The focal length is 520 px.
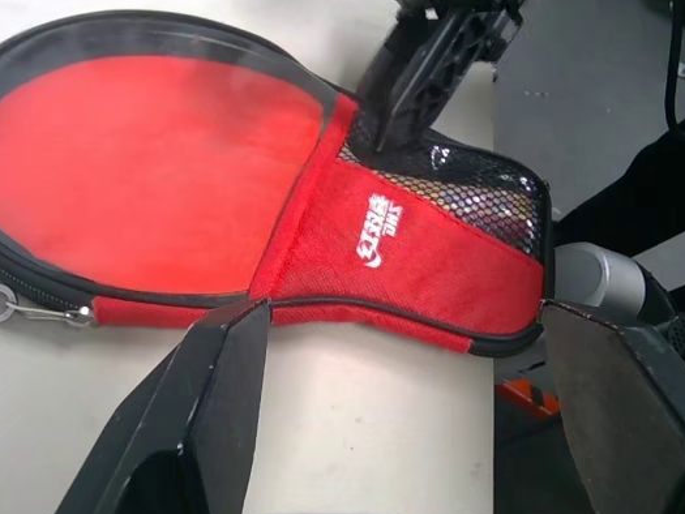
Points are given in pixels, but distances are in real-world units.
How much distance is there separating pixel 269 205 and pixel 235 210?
1.5 cm

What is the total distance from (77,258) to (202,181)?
0.06 meters

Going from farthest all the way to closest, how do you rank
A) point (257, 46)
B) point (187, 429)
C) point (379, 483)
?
point (257, 46)
point (379, 483)
point (187, 429)

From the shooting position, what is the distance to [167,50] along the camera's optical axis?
0.862 feet

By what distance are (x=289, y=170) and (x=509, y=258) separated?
11.2cm

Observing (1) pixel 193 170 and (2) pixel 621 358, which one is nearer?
(2) pixel 621 358

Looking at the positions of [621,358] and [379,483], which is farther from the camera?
[379,483]

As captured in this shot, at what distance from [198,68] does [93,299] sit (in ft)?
0.45

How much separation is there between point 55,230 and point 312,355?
0.11 m

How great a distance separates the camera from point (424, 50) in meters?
0.23

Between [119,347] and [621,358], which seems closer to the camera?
[621,358]

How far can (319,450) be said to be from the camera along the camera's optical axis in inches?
7.54

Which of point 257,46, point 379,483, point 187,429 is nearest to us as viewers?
point 187,429

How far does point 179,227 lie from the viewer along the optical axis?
21.4 cm

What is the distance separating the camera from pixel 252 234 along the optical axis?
0.22 m

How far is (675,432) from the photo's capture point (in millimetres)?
59

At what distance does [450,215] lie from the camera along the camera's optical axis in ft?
0.79

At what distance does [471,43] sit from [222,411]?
224 mm

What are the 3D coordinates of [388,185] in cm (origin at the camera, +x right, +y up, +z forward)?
(2.2, 3.3, 24.0)

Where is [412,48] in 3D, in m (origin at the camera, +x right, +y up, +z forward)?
(0.036, 0.104, 0.253)

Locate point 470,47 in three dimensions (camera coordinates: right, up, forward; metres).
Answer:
(0.062, 0.100, 0.242)

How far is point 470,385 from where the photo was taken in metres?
0.22

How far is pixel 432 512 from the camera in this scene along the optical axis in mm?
186
